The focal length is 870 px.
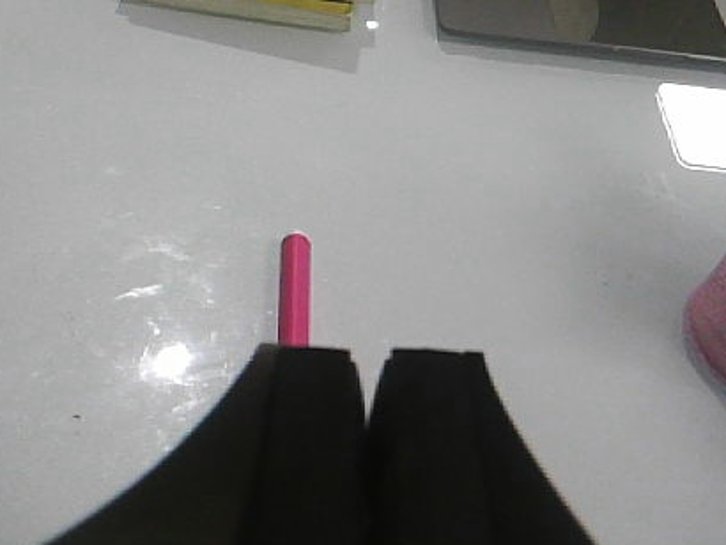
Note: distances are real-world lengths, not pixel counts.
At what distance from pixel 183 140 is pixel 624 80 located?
30.6cm

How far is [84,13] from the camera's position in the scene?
1.799ft

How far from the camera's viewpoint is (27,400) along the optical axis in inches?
15.30

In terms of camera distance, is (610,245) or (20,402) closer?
(20,402)

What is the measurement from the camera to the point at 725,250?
1.684 feet

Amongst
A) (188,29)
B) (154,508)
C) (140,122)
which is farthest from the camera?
(188,29)

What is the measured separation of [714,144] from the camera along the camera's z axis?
1.870ft

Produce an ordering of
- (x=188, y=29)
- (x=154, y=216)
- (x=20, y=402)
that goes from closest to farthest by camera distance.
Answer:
(x=20, y=402) → (x=154, y=216) → (x=188, y=29)

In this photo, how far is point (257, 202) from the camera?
0.48 m

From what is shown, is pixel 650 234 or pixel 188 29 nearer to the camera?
pixel 650 234

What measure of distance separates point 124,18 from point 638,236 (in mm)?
347

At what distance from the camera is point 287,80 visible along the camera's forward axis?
0.54 m

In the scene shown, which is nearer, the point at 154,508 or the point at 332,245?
the point at 154,508

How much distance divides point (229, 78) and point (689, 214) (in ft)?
0.96

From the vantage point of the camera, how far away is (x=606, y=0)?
63.4 centimetres

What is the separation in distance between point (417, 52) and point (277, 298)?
0.23 metres

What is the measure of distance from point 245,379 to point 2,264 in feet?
1.18

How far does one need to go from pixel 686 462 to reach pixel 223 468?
0.38 meters

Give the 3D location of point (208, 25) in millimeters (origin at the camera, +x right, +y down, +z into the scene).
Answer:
(-101, -161, 561)

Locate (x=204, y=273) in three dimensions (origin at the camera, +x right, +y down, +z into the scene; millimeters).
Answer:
(-81, 0, 444)

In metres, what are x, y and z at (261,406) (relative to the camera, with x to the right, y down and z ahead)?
(-0.012, 0.015, 0.100)

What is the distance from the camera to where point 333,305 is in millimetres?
445

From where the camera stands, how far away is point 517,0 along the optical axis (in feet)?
2.02
